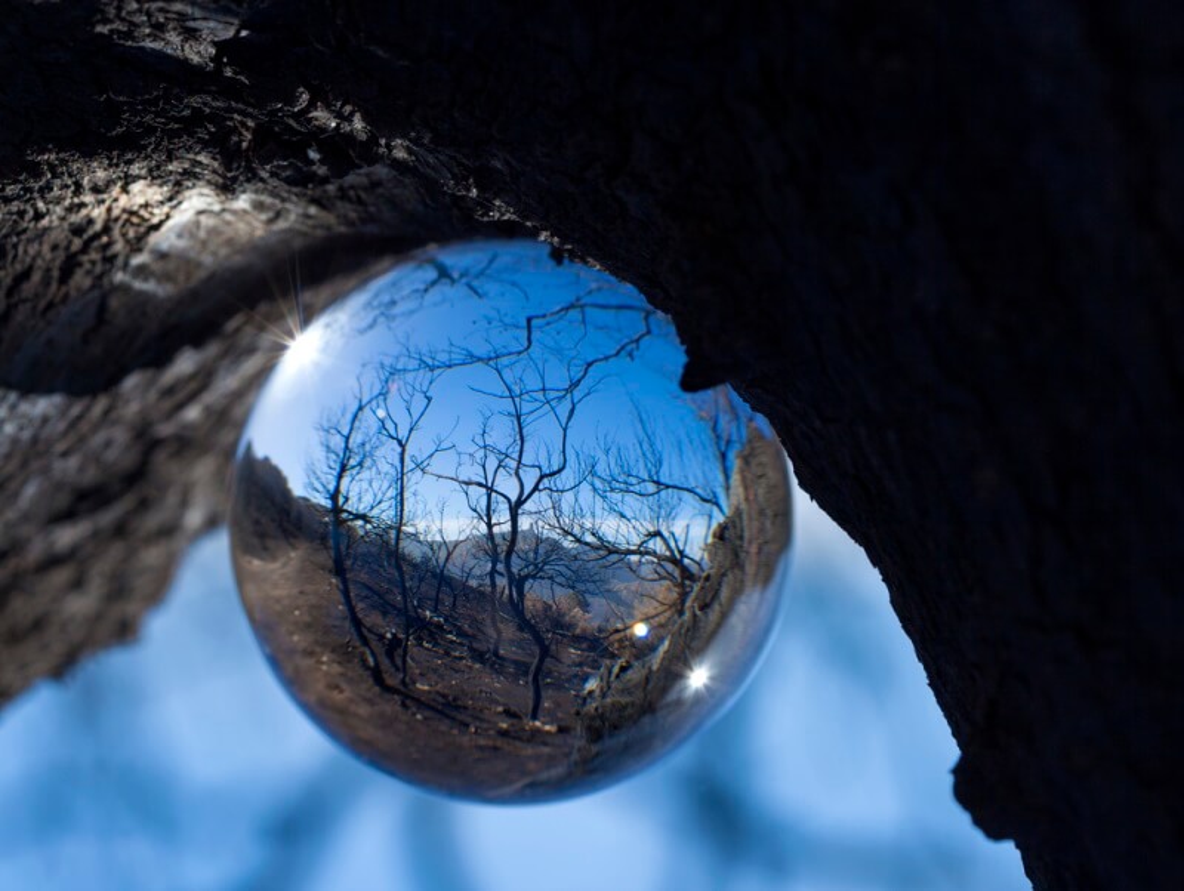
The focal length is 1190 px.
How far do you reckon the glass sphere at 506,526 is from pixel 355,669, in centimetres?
3.7 centimetres.
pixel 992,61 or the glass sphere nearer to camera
Pixel 992,61.
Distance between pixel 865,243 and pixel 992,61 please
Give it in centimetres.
2.2 centimetres.
